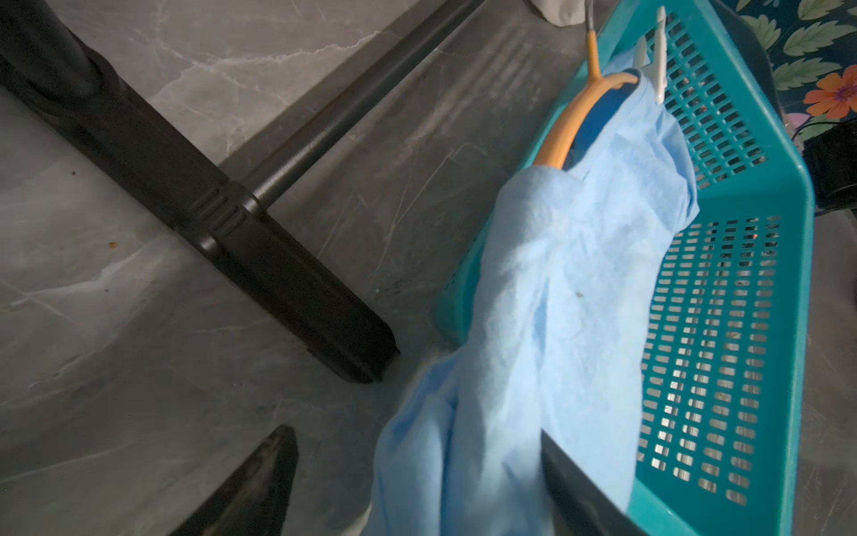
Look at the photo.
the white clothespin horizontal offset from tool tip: right: 7.5 in
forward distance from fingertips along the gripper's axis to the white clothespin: 9.3 in
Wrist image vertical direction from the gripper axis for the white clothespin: up
